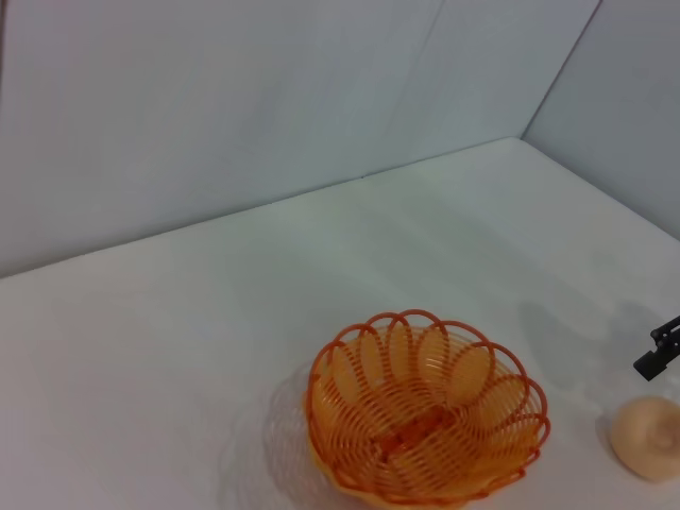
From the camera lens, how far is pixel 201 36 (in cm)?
41.1

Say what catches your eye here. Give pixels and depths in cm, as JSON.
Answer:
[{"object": "basket", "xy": [425, 420], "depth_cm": 45.0}, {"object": "pastry", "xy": [648, 437], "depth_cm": 47.6}]

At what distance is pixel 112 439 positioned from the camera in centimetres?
35.9

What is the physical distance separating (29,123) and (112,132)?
56mm

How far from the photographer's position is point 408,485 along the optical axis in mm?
403

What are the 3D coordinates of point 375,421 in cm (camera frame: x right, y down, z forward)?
(2.9, 10.9, 43.4)

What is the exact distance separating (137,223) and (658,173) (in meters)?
0.677

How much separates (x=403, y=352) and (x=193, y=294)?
0.158m

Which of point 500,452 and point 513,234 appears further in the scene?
point 513,234

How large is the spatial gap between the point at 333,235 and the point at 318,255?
39 millimetres

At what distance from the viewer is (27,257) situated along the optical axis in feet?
1.421

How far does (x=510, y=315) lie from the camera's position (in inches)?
23.46

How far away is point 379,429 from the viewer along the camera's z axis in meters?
0.430

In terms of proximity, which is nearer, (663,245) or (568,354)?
(568,354)

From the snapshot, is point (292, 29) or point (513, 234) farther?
point (513, 234)

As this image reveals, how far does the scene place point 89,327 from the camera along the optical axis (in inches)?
16.28

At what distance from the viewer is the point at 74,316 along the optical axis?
41.7cm

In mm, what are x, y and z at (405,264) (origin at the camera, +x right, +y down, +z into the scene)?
(68, 6, 602)
